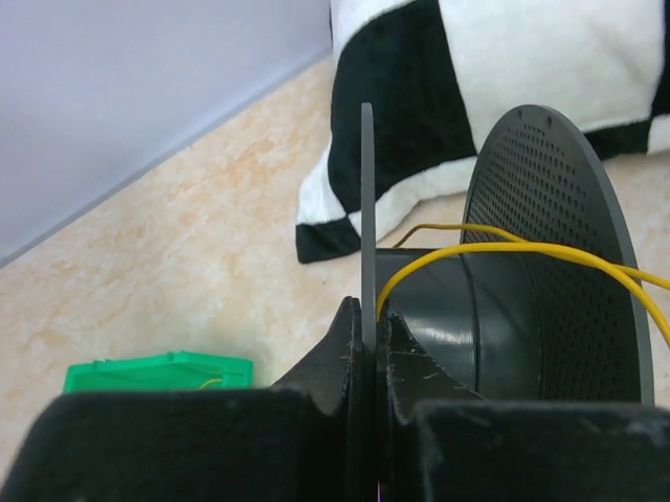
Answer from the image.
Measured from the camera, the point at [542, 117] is 6 inches away.
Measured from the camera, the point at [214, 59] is 24 inches away.
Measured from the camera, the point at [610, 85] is 13 inches away.
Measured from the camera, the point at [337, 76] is 17 inches away.
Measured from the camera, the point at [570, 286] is 6 inches away.
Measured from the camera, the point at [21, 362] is 24 inches away.
